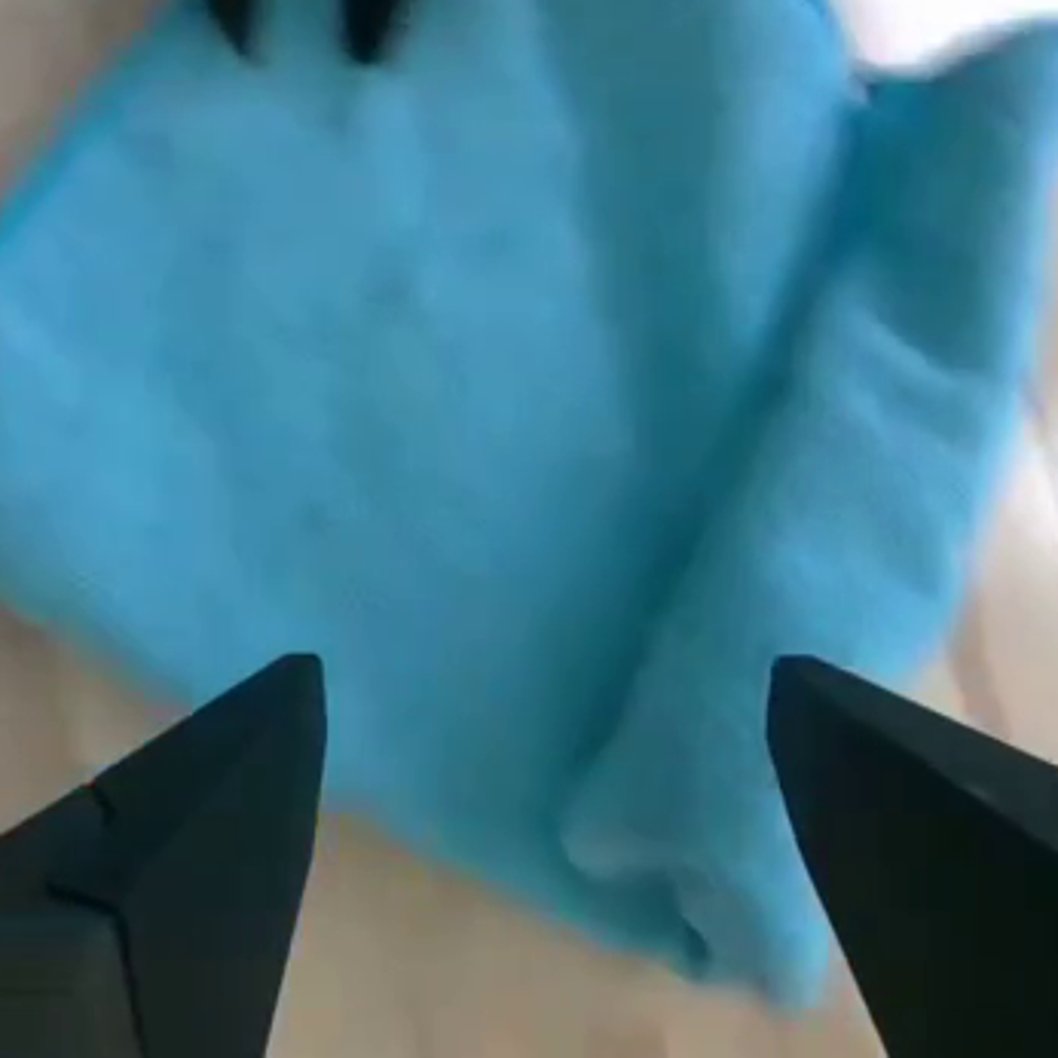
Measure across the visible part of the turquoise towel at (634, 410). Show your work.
True span: about 19.2 cm
Opposite edges: (21, 187), (975, 535)
Apparent span = sqrt((975 - 21)^2 + (535 - 187)^2) = 1015 px
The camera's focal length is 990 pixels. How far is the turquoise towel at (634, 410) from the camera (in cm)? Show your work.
Depth = focal length * true span / apparent span = 990 * 19.2 / 1015 = 18.7 cm
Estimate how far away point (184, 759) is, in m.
0.077
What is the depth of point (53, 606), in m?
0.167
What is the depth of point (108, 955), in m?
0.054
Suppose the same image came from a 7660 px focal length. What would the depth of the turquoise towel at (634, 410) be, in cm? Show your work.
Depth = focal length * true span / apparent span = 7660 * 19.2 / 1015 = 144.9 cm
